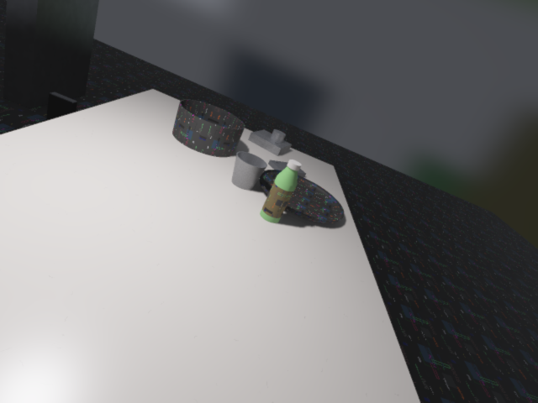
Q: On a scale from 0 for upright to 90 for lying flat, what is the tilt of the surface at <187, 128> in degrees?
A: 1°
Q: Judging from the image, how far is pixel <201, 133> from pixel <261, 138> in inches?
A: 14 inches
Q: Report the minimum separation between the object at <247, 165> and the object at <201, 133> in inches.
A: 4 inches
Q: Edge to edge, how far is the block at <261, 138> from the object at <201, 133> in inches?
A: 6 inches
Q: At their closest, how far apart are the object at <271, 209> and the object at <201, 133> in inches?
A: 11 inches
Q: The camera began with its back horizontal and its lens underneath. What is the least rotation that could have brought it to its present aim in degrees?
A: 65°
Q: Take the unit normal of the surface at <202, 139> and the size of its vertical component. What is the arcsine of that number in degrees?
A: 2°
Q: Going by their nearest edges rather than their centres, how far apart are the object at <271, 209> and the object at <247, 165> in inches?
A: 3 inches
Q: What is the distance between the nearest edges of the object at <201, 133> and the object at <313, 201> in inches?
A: 5 inches
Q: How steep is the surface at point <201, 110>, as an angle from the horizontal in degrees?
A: 89°
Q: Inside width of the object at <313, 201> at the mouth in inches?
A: 10 inches
